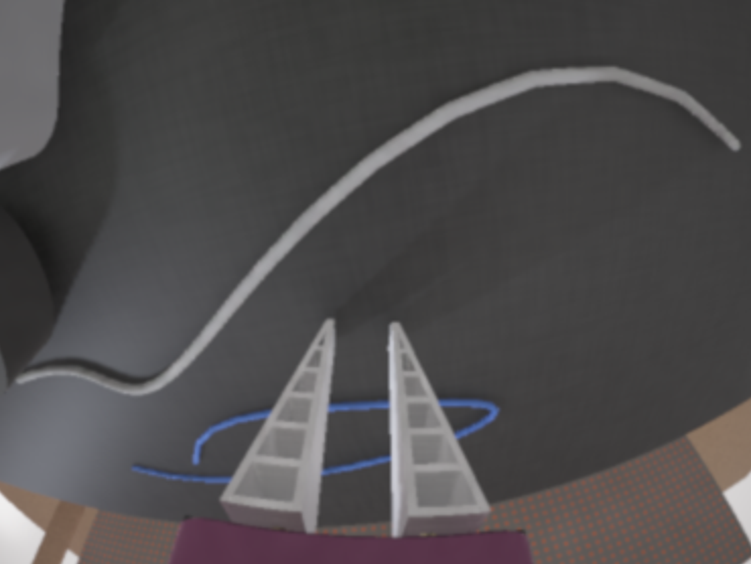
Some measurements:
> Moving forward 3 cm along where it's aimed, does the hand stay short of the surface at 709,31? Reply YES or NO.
NO
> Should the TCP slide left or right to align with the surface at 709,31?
right
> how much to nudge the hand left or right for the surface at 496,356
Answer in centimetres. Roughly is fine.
right 7
